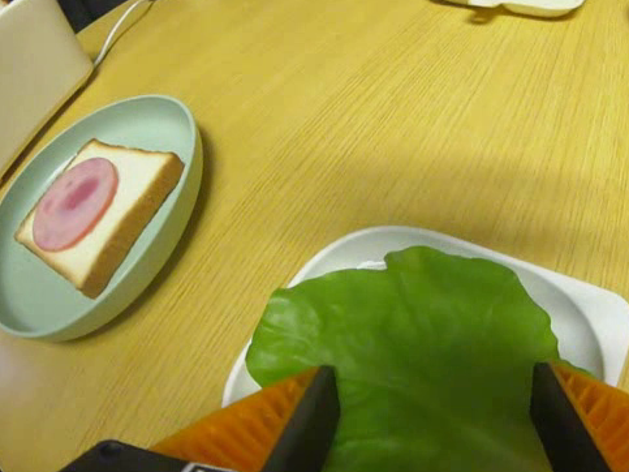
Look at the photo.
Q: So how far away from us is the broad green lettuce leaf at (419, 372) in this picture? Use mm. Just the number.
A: 139
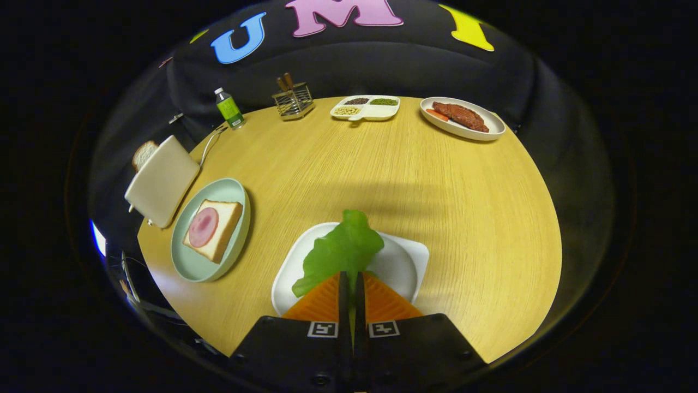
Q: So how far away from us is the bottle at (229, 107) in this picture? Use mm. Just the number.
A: 414
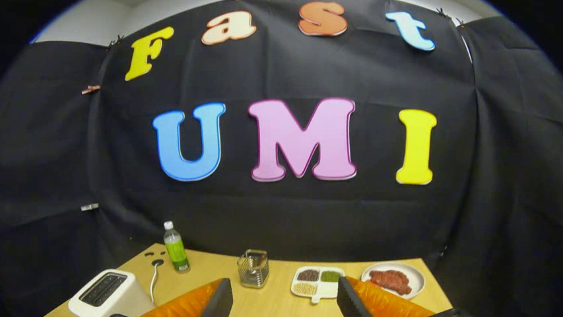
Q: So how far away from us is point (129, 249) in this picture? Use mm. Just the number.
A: 873
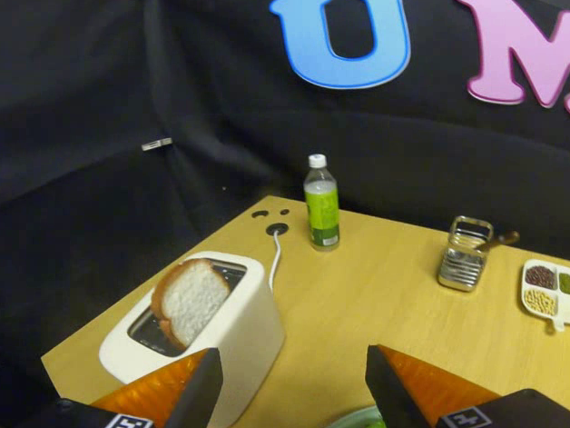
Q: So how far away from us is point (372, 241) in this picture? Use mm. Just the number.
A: 610
